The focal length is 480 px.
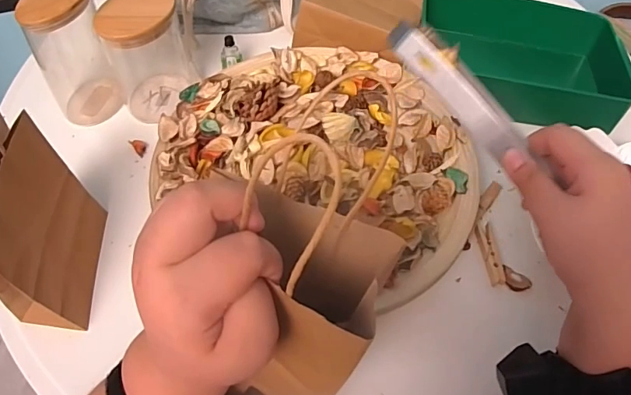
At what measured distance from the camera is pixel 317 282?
29.6cm

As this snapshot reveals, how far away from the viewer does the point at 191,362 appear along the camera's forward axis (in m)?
0.20

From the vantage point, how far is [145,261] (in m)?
0.20

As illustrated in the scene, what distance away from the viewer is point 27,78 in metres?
0.55

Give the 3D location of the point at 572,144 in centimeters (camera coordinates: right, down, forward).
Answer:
(15.2, -2.9, 25.3)

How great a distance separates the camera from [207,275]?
0.20m

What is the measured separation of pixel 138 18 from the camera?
40.3cm

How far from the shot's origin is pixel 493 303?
0.39 meters

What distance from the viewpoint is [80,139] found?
0.49m

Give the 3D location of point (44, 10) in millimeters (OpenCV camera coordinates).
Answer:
(-266, -167, 380)

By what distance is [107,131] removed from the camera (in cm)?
49.1
